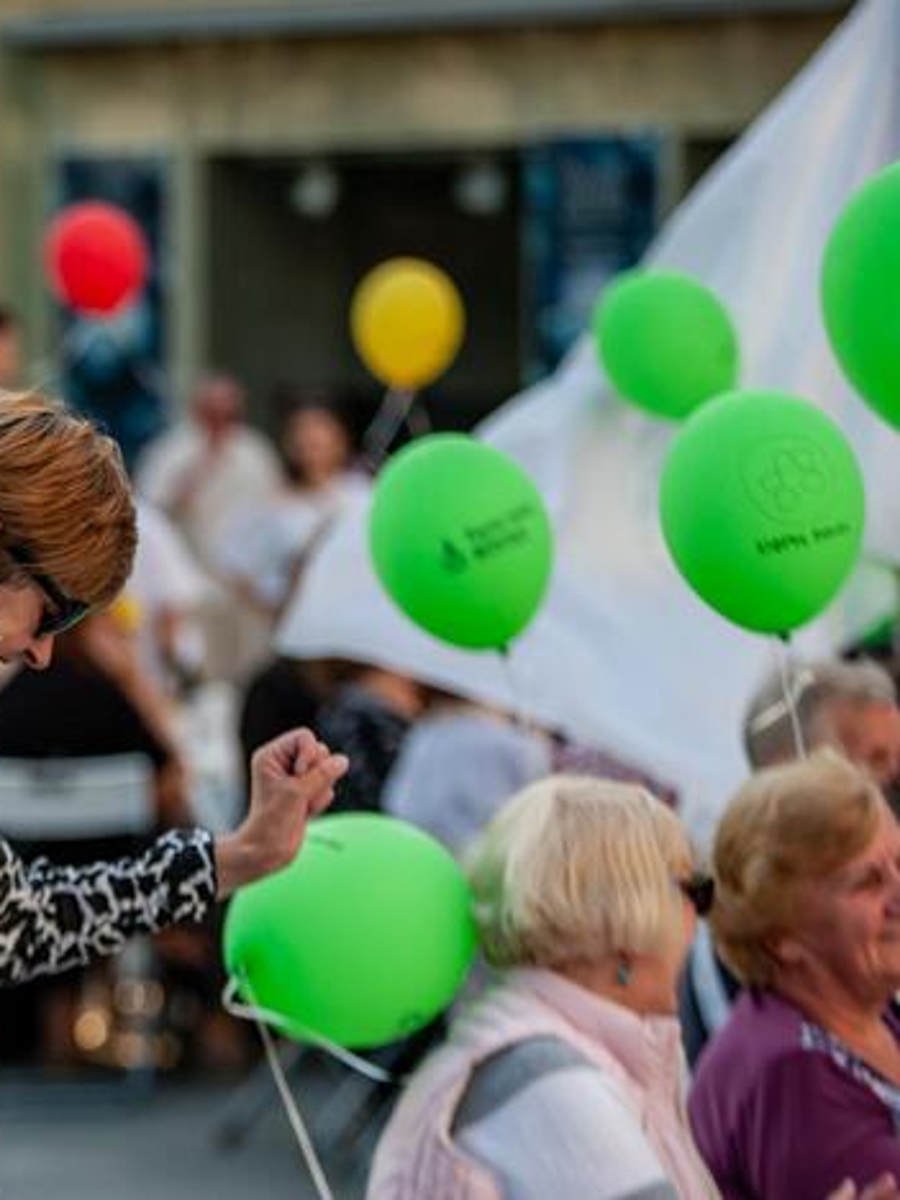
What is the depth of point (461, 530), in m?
7.296
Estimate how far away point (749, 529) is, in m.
6.689
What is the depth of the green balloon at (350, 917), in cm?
598.4
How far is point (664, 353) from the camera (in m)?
8.319
